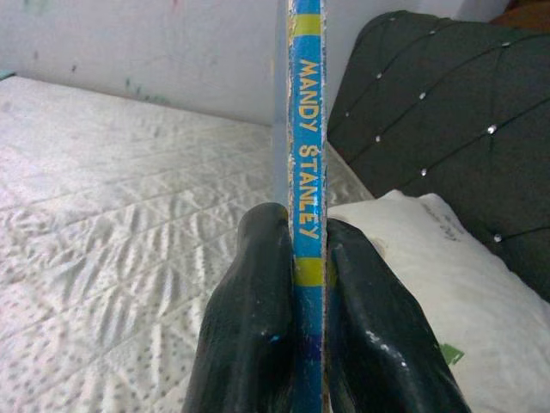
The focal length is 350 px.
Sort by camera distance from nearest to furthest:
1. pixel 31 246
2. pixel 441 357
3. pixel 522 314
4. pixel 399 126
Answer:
1. pixel 441 357
2. pixel 522 314
3. pixel 31 246
4. pixel 399 126

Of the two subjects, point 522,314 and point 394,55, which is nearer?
point 522,314

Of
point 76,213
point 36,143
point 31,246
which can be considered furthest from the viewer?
point 36,143

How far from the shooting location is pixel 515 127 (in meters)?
0.712

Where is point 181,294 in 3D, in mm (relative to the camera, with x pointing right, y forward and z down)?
(-160, 589, 149)

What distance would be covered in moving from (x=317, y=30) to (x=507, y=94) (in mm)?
840

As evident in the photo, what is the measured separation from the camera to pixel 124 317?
52.2 cm

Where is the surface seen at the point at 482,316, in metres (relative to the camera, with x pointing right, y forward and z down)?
(0.301, 0.512, 0.162)

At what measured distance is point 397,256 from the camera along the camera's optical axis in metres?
0.627

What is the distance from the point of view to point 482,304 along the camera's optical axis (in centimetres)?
52.7

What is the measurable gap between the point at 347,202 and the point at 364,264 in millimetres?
1001

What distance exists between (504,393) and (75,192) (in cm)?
82.4

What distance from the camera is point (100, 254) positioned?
61.9cm

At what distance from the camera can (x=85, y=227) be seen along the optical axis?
66.6cm

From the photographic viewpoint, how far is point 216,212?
82.8 centimetres

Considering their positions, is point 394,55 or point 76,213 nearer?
point 76,213

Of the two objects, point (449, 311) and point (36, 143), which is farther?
point (36, 143)

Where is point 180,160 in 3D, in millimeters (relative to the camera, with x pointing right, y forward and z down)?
(-274, 1001, -129)

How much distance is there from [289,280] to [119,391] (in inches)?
18.38

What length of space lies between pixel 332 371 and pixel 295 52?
0.226 ft

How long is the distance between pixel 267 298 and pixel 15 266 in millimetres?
643

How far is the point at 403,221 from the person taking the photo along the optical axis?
710 mm

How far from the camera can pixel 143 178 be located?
867mm
